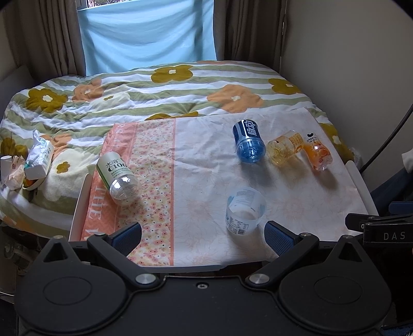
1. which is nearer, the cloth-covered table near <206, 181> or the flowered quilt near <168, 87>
the cloth-covered table
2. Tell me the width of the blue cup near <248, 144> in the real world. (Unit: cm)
roughly 5.7 cm
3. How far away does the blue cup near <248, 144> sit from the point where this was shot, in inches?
roughly 15.3 in
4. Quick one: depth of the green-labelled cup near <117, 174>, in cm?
roughly 33.2 cm
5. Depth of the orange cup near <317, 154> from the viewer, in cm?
roughly 38.1 cm
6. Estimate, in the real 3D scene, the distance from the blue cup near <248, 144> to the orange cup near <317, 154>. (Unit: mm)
roughly 168 mm
